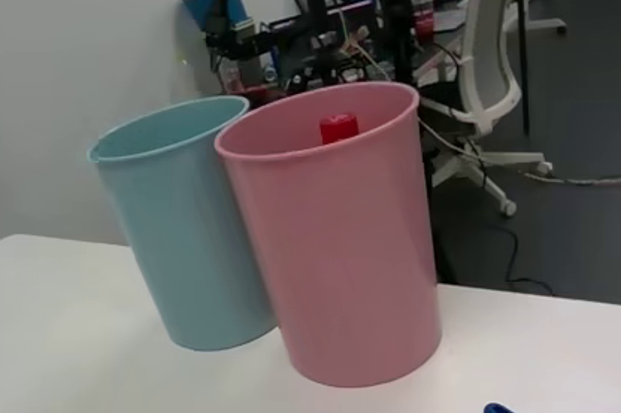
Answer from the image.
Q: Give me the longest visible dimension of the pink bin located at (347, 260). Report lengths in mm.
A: 265mm
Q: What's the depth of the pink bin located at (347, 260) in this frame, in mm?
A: 444mm
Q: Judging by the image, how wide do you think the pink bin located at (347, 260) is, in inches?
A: 5.6in
